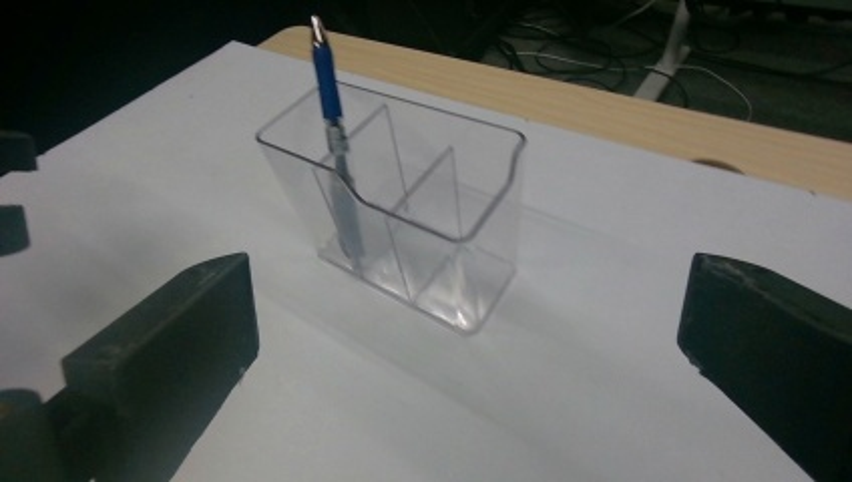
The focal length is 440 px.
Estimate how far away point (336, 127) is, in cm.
25.5
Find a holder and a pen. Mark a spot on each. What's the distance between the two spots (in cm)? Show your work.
Holder: at (473, 242), depth ~ 18.9 cm
Pen: at (332, 121), depth ~ 25.3 cm
Difference in the image plane ~ 10.2 cm
Depth difference = 25.3 - 18.9 = 6.4 cm
Straight-line distance = sqrt(difference in the image plane**2 + depth difference**2) = sqrt(10.2**2 + 6.4**2) = 12.0 cm
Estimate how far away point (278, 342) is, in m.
0.26
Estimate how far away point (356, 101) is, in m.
0.25
